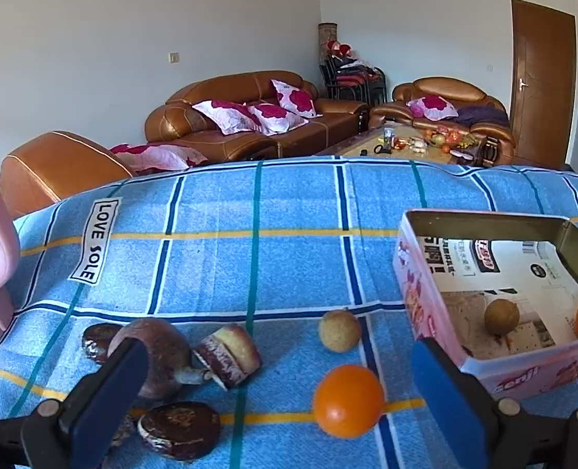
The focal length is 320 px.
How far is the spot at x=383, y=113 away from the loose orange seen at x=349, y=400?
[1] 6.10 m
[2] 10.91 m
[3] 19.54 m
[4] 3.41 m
4
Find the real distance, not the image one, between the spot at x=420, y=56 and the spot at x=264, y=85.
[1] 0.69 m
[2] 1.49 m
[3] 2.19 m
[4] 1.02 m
3
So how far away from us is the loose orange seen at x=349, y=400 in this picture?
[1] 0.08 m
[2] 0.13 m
2
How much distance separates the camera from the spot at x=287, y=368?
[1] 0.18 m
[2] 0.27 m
1
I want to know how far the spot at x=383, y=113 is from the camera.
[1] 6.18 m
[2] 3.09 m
2
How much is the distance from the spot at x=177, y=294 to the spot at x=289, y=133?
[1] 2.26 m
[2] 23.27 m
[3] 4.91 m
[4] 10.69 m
1
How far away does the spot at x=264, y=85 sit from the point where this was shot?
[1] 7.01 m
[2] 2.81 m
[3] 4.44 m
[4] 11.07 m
2
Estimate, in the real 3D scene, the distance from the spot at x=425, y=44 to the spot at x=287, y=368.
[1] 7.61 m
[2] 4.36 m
2
